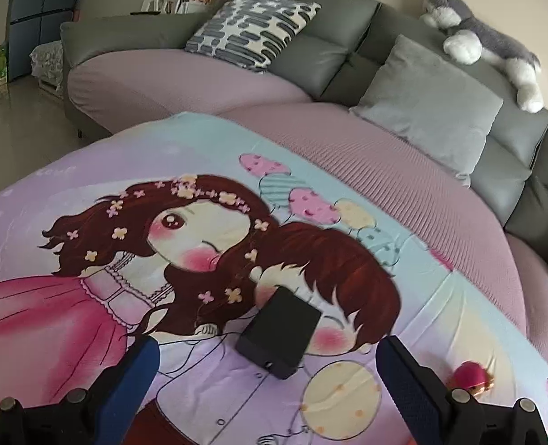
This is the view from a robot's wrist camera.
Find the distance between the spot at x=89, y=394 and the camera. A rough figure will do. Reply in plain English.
Its depth is about 56 mm.
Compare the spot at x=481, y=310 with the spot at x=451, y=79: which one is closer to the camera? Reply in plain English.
The closer one is the spot at x=481, y=310.
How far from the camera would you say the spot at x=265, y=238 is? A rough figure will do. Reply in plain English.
249 mm, roughly.
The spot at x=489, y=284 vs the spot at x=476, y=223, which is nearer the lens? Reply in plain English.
Pretty sure it's the spot at x=489, y=284.
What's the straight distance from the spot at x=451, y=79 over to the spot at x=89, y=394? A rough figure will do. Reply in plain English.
It comes to 986 mm.
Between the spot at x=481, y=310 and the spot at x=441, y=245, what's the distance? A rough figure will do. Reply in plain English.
Roughly 127 mm in a straight line.
